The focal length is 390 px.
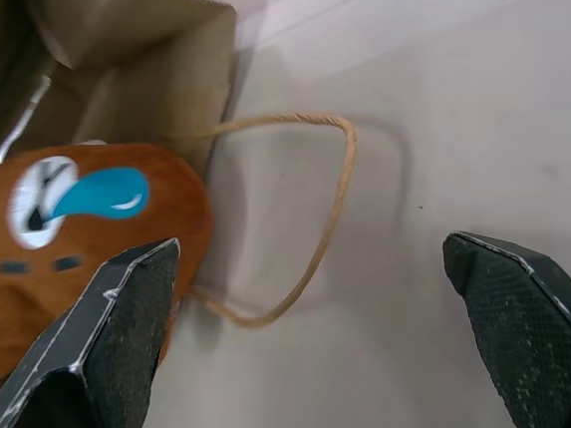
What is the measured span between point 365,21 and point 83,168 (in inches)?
5.01

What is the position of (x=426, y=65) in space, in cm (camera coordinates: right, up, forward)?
(5.0, 5.3, 13.9)

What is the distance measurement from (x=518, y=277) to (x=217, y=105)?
0.156 metres

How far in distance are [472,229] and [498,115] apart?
0.121 feet

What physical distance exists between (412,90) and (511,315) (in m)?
0.089

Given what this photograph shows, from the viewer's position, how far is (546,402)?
68mm

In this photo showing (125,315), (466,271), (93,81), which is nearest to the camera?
(125,315)

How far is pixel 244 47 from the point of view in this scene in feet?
0.674

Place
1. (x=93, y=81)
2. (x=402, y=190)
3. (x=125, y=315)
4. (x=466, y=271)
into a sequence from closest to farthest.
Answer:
1. (x=125, y=315)
2. (x=466, y=271)
3. (x=402, y=190)
4. (x=93, y=81)

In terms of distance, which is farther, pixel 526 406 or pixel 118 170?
pixel 118 170

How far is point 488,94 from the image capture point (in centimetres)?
12.3

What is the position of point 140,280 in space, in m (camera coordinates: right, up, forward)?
(-0.028, -0.013, 0.075)

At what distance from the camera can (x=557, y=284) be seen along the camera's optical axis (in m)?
0.070

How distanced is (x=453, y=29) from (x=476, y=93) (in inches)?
1.16

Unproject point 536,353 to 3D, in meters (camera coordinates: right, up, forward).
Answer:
(0.044, -0.025, 0.070)

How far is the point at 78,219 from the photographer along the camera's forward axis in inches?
5.22

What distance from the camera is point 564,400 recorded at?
0.208 ft

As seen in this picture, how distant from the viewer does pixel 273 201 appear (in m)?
0.158

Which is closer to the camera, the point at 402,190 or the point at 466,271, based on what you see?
the point at 466,271

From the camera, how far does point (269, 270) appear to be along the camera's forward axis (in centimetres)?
14.8

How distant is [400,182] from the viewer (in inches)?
5.11

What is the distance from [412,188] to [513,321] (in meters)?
0.058

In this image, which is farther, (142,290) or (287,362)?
(287,362)
